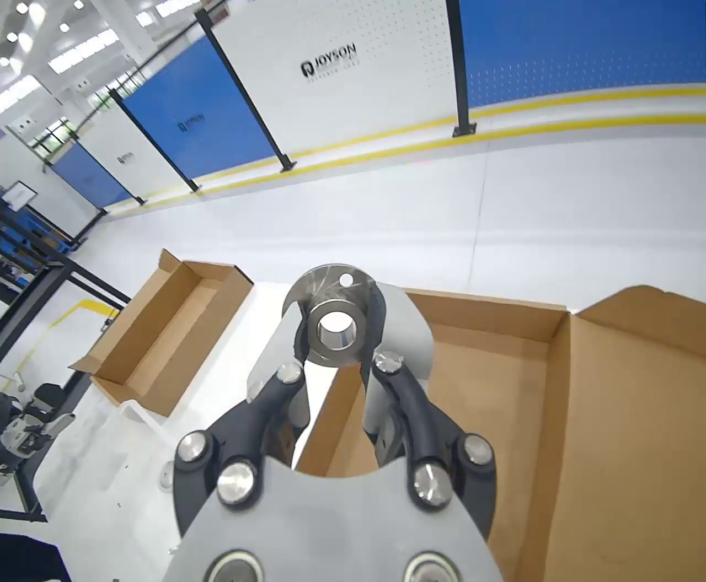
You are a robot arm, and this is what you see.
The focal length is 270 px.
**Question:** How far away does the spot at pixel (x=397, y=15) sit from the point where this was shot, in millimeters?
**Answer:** Approx. 1171 mm

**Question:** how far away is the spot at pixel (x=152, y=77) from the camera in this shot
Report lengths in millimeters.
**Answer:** Approx. 1823 mm

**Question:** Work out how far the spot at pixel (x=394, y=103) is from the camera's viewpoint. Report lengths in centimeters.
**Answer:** Approx. 153.6 cm

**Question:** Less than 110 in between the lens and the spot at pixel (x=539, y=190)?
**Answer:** Yes

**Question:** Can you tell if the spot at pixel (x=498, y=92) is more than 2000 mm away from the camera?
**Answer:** No

